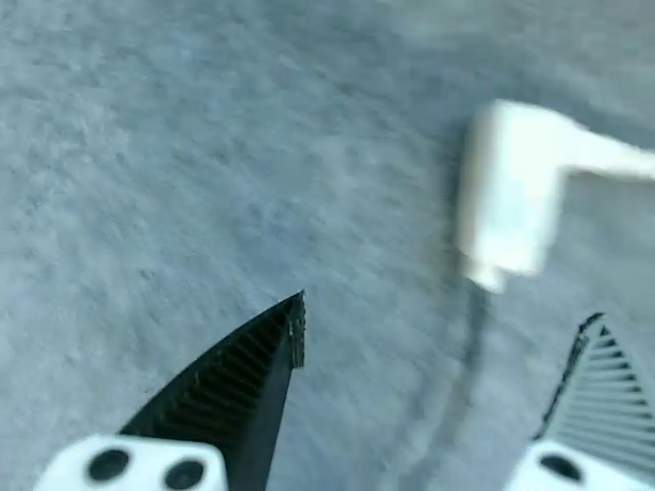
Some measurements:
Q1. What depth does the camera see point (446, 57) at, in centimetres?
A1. 16.6 centimetres or so.

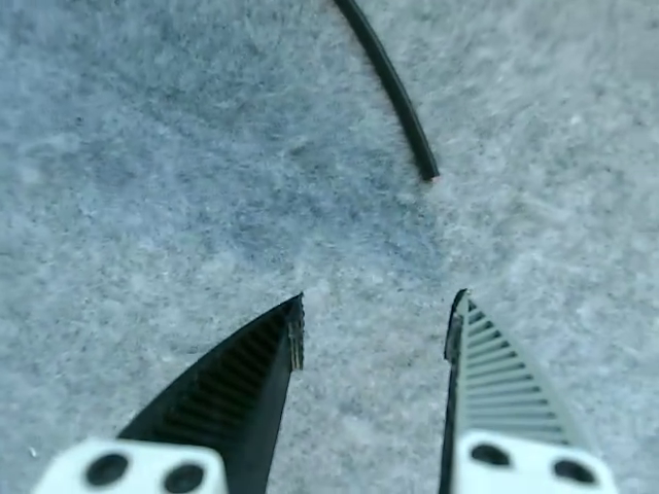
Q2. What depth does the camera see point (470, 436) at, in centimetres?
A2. 8.8 centimetres or so.

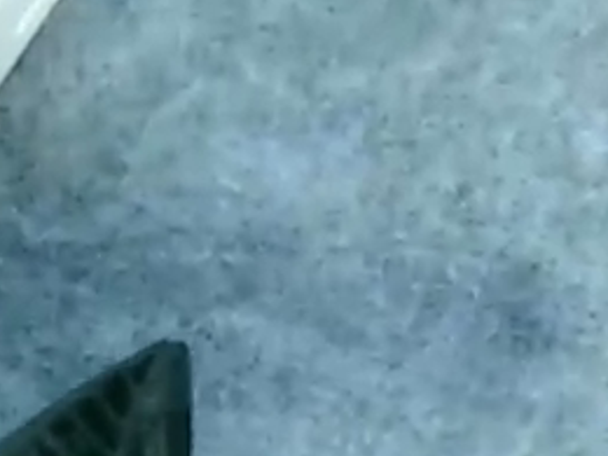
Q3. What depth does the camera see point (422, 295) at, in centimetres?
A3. 13.5 centimetres or so.

